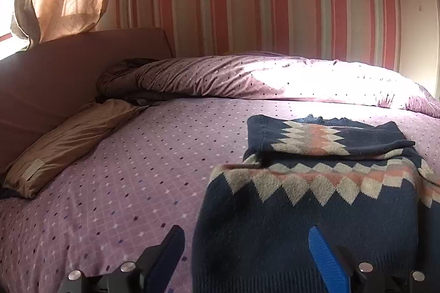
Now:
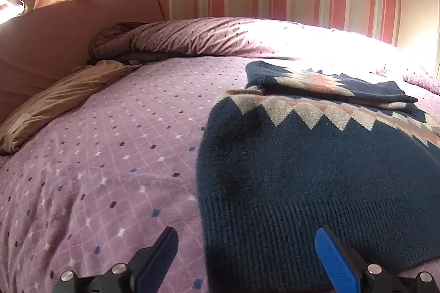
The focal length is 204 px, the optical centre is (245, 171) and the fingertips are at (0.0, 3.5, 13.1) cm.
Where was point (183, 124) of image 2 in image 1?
[188, 201]
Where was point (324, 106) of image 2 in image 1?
[312, 177]
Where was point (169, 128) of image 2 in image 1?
[176, 204]
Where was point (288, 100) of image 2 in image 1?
[279, 172]
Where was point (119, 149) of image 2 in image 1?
[133, 224]
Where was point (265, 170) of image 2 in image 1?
[244, 249]
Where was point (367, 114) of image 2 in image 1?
[353, 183]
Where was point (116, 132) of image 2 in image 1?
[128, 203]
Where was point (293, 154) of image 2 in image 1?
[270, 234]
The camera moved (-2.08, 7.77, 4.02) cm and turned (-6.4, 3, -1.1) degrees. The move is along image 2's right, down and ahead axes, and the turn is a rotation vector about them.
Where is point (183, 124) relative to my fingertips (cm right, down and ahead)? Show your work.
Match in image 1: (188, 201)
Lens distortion: too large to triangulate
Estimated depth ≈ 28.0 cm
Right of the camera ≈ -9.0 cm
Down from the camera ≈ -6.8 cm
Offset = (right, down, depth) - fingertips = (-9.0, -6.8, 28.0) - (0.0, 3.5, 13.1) = (-9.0, -10.3, 14.9) cm
Between the fingers? no
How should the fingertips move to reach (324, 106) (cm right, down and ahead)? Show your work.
Match in image 1: (312, 177)
Lens distortion: too large to triangulate
Estimated depth ≈ 26.0 cm
Right of the camera ≈ 11.1 cm
Down from the camera ≈ -9.2 cm
Offset = (right, down, depth) - fingertips = (11.1, -9.2, 26.0) - (0.0, 3.5, 13.1) = (11.1, -12.7, 12.9) cm
Between the fingers? no
